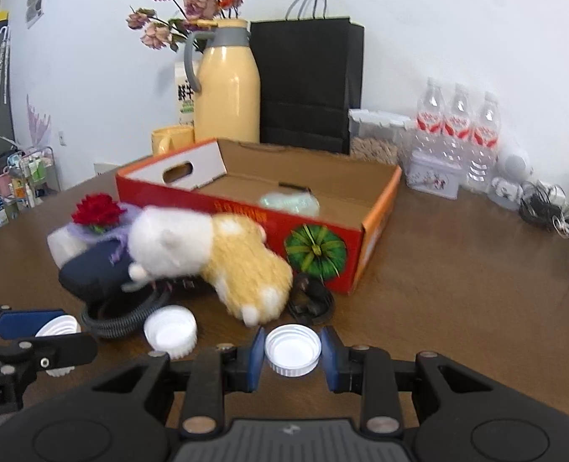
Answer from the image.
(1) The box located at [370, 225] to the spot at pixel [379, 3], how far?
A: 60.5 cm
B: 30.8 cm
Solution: A
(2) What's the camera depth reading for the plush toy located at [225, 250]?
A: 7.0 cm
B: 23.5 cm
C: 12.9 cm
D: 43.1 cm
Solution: B
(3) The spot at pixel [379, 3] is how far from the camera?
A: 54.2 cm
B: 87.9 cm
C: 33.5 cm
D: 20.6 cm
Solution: A
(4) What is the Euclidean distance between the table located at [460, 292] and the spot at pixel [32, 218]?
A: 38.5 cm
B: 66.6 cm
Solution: B
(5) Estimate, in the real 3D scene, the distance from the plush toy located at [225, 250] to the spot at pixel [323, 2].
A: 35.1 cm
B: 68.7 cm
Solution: B
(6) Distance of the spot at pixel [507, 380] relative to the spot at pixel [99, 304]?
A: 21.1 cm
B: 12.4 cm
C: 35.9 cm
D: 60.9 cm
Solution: C
